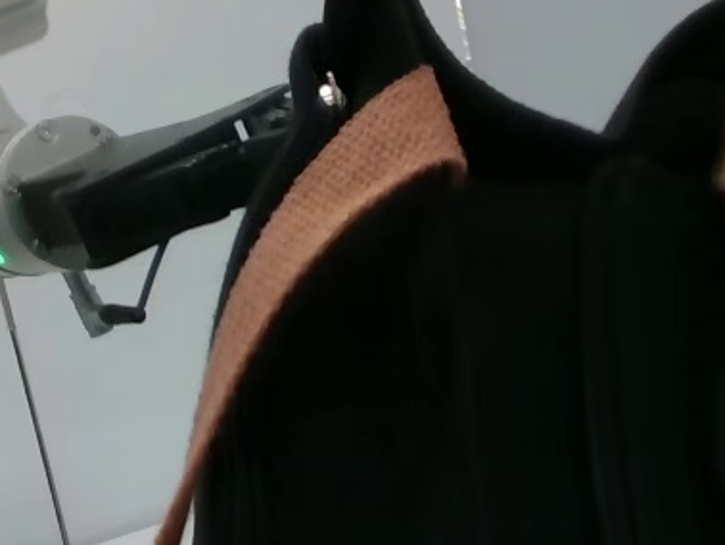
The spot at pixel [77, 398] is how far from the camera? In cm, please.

I'd estimate 85.2 cm.

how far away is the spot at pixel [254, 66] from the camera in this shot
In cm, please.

87.3 cm from the camera.

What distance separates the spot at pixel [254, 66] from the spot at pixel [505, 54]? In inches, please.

I get 7.4 in.

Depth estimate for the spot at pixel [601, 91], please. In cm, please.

79.9 cm, roughly.

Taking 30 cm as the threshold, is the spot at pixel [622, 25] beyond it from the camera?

yes

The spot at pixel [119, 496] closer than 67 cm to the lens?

no

